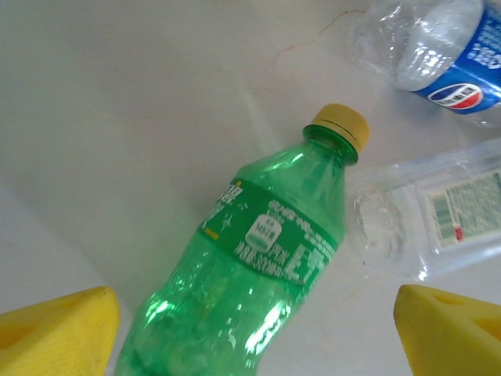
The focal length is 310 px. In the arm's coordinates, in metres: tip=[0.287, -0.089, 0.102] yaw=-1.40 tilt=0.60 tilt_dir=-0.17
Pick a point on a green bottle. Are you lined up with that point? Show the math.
Green bottle: pixel (253, 262)
Spot straight below the gripper: (240, 284)
Offset right in the image ≈ 0.004 m
Offset up in the image ≈ 0.008 m
Image right, in the arm's axes = (cos(yaw), sin(yaw)) = (cos(-1.40), sin(-1.40)) = (0.170, -0.985)
Image up, in the arm's axes = (-sin(yaw), cos(yaw)) = (0.985, 0.170)
Move = offset right · image right + offset up · image up = 0.004 · (0.170, -0.985) + 0.008 · (0.985, 0.170) = (0.009, -0.003) m
New position = tip + move = (0.287, -0.089) + (0.009, -0.003) = (0.296, -0.092) m
Distance to move = √(0.009² + (-0.003)²) = 0.009 m
Lined up (within 0.02 m)? 0.009 < 0.02, so yes
